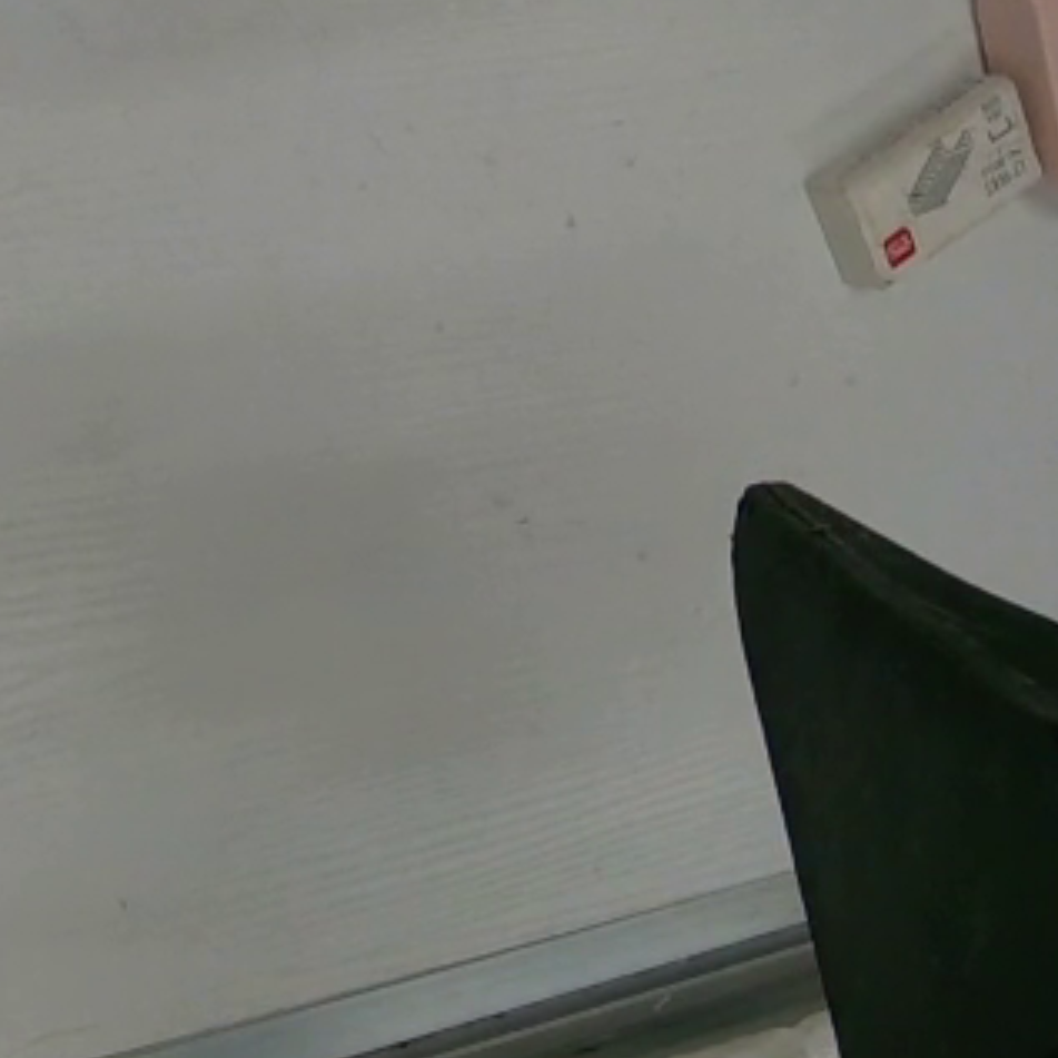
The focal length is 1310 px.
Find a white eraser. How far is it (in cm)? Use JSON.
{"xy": [896, 201], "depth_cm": 31.5}
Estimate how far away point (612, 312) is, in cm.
31.3
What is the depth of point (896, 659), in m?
0.10
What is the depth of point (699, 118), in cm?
30.9
